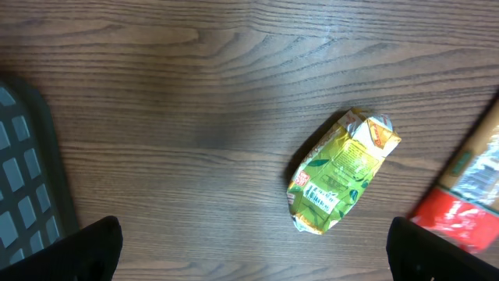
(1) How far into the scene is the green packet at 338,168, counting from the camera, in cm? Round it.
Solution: The camera is 24 centimeters from the green packet at 338,168.
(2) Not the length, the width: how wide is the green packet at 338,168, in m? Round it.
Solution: 0.06 meters
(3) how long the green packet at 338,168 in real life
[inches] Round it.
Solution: close to 6 inches
